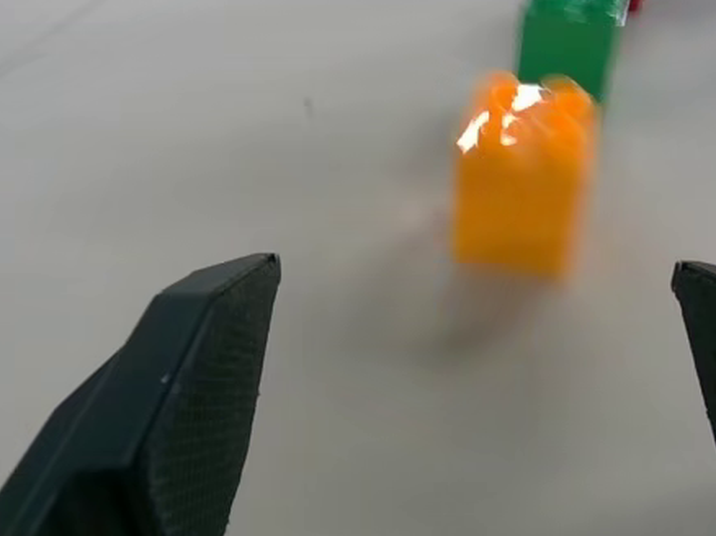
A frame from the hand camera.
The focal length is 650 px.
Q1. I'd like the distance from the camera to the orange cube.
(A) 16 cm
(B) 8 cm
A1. A

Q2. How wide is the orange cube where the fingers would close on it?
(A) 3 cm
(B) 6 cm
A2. A

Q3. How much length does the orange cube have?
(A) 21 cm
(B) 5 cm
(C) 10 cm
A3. B

